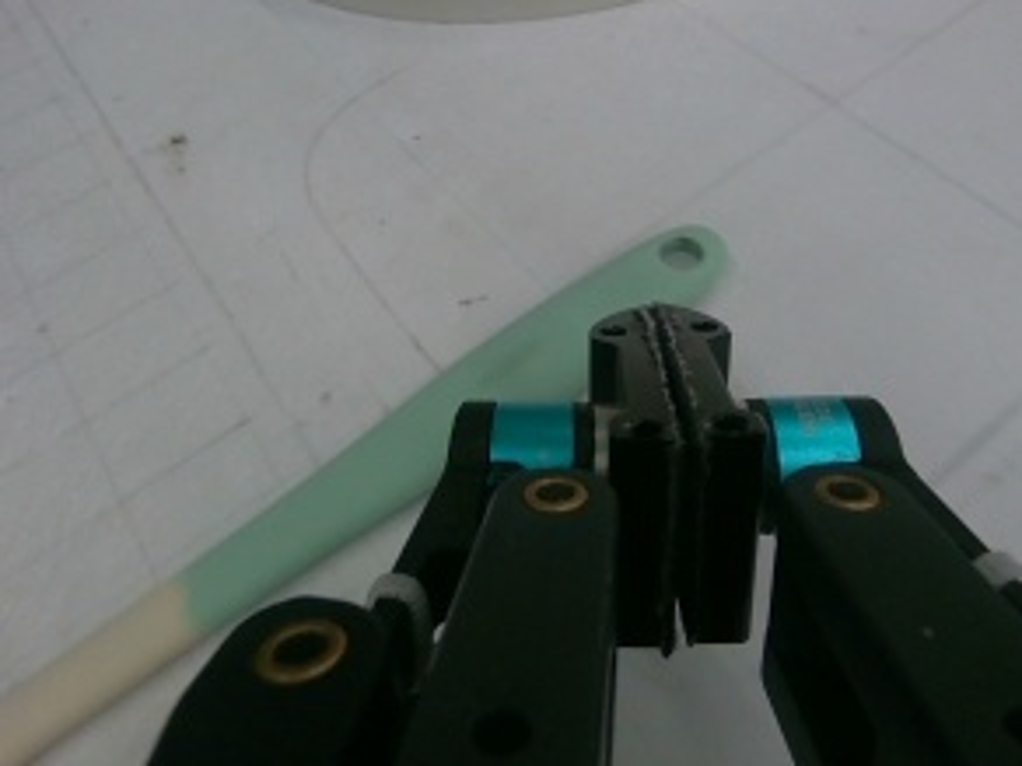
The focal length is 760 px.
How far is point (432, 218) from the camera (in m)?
0.15
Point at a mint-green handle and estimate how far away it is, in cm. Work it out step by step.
Pixel: (526, 369)
Edge pixels: (189, 604), (716, 239)
Size in pixels = √((716 - 189)² + (604 - 239)²) = 641 px
True size ≈ 10.2 cm
Distance from the camera = focal length · true size / size in pixels = 760 · 10.2 / 641 = 12.1 cm
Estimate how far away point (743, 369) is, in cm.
12.3
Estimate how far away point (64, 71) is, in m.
0.18
